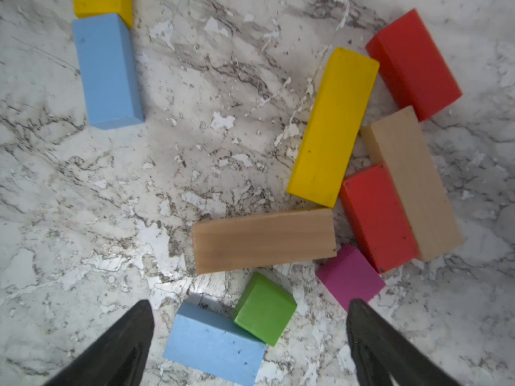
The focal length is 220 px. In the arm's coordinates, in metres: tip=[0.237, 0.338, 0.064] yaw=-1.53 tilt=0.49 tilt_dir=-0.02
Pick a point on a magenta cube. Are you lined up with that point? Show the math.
Magenta cube: pixel (349, 276)
Going straight down, the gripper lands at: (242, 269)
Error right in the picture ≈ 0.067 m
Error up in the picture ≈ 0.000 m
Picture right, in the arm's axes = (cos(yaw), sin(yaw)) = (cos(-1.53), sin(-1.53)) = (0.041, -0.999)
Picture up, in the arm's axes = (-sin(yaw), cos(yaw)) = (0.999, 0.041)
Move = error right × picture right + error up × picture up = 0.067 × (0.041, -0.999) + 0.000 × (0.999, 0.041) = (0.003, -0.067) m
New position = tip + move = (0.237, 0.338) + (0.003, -0.067) = (0.240, 0.271) m
Distance to move = √(0.003² + (-0.067)²) = 0.067 m
Lined up (within 0.02 m)? 0.067 ≥ 0.02, so no
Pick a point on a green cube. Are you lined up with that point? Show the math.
Green cube: pixel (264, 308)
Going straight down, the gripper lands at: (242, 269)
Error right in the picture ≈ 0.013 m
Error up in the picture ≈ -0.019 m
Picture right, in the arm's axes = (cos(yaw), sin(yaw)) = (cos(-1.53), sin(-1.53)) = (0.041, -0.999)
Picture up, in the arm's axes = (-sin(yaw), cos(yaw)) = (0.999, 0.041)
Move = error right × picture right + error up × picture up = 0.013 × (0.041, -0.999) + (-0.019) × (0.999, 0.041) = (-0.018, -0.014) m
New position = tip + move = (0.237, 0.338) + (-0.018, -0.014) = (0.219, 0.324) m
Distance to move = √((-0.018)² + (-0.014)²) = 0.023 m
Lined up (within 0.02 m)? 0.023 ≥ 0.02, so no
